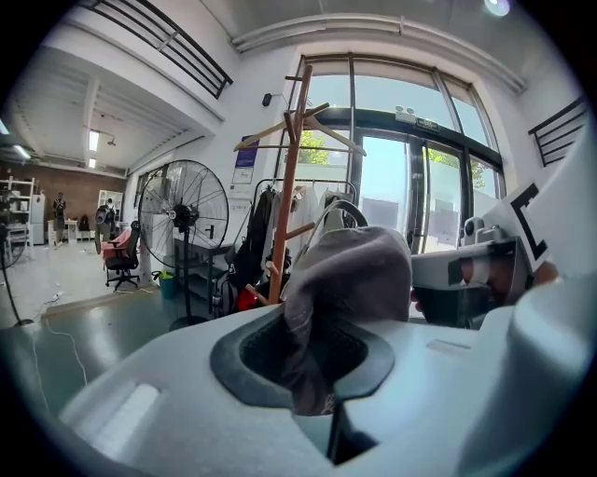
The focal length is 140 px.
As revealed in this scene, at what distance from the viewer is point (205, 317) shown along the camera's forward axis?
3.825 ft

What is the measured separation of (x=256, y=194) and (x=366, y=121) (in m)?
1.628

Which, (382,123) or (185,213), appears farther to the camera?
(382,123)

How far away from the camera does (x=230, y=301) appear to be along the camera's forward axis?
128.8cm

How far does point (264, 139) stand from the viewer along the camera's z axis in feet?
4.765

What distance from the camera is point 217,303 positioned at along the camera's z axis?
1148mm

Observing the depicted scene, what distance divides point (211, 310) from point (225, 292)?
28.4 cm

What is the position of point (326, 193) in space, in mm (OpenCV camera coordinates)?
(236, -363, 1114)

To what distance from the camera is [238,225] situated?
1.565 meters

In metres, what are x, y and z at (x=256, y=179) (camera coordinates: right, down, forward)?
(-0.450, -0.652, 1.480)

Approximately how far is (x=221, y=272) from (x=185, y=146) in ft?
8.066

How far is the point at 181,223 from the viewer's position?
81.5cm

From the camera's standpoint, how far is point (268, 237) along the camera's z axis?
113.1cm

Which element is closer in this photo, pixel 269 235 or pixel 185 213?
pixel 185 213

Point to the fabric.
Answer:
(347, 279)

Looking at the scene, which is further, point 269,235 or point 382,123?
point 382,123

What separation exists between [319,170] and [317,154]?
0.241 meters

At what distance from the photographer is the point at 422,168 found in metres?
1.258
